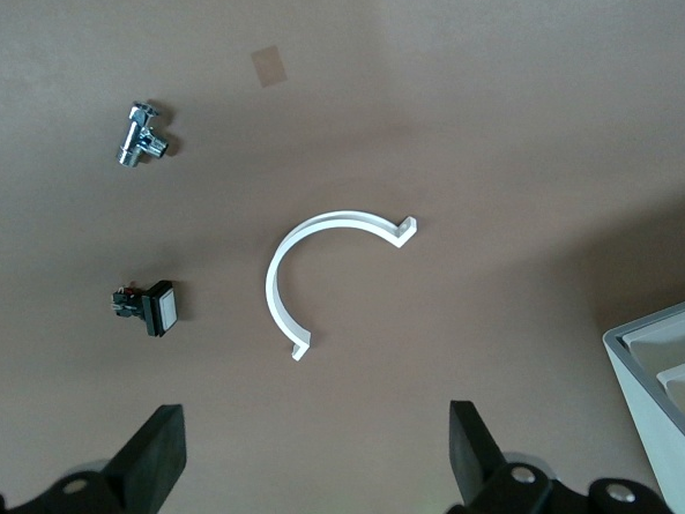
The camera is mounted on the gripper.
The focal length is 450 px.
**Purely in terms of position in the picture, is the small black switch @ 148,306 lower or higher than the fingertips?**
The small black switch @ 148,306 is higher in the picture.

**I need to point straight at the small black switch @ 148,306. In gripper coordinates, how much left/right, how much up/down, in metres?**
Move 0.189 metres to the left and 0.027 metres down.

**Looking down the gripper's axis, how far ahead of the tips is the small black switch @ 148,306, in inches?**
About 10.9 inches along the axis.

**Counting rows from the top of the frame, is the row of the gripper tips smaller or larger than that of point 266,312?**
The row number is larger for the gripper tips.

